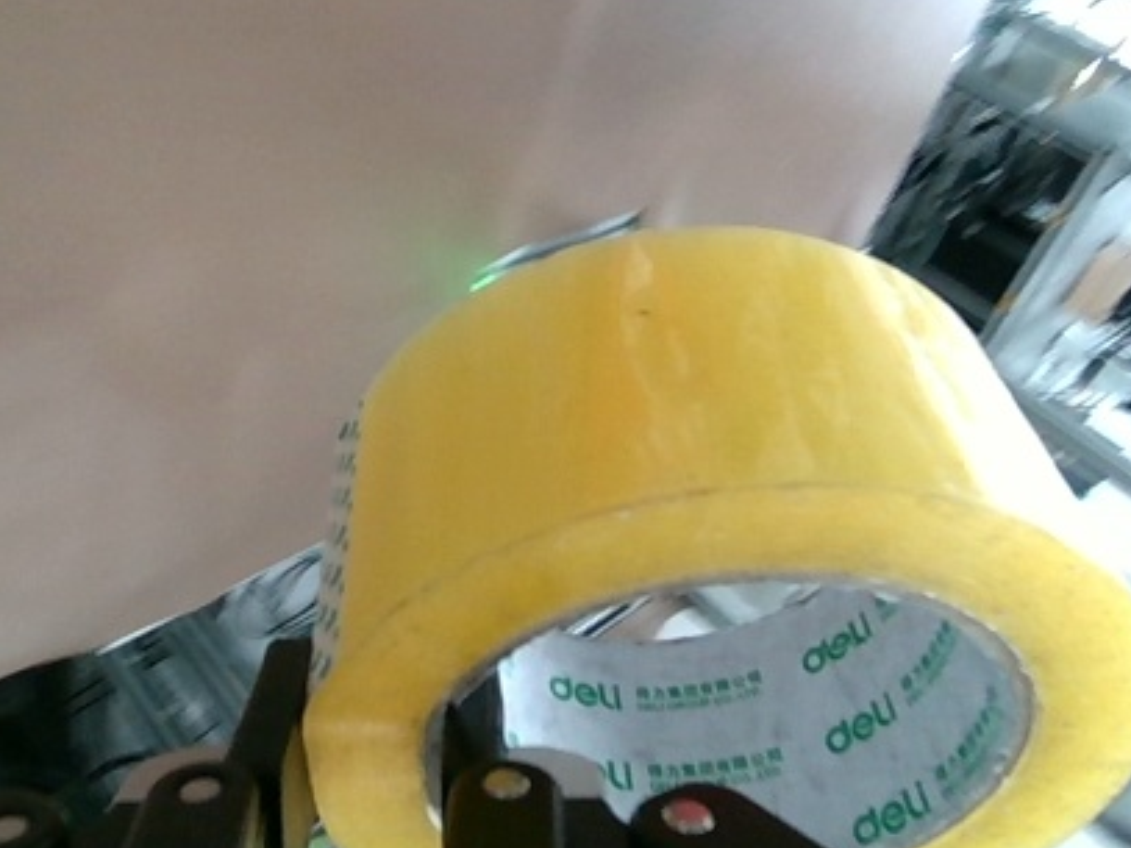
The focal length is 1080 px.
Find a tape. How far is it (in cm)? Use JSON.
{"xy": [754, 418], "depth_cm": 11.5}
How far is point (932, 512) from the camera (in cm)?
11.1
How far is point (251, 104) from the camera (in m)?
0.608
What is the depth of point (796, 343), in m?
0.124
